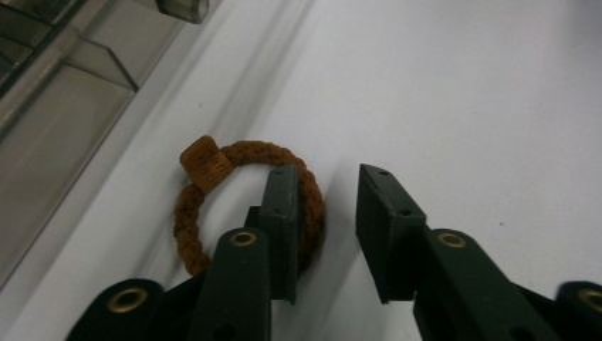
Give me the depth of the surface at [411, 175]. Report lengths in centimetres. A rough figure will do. 12 centimetres
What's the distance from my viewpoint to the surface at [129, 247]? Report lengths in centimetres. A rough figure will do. 11 centimetres
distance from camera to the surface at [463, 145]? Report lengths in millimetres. 127 millimetres
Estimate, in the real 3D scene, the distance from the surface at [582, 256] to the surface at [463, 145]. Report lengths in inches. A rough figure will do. 2 inches
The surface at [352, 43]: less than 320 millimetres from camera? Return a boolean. true
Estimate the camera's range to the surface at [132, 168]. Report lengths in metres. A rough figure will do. 0.12 metres
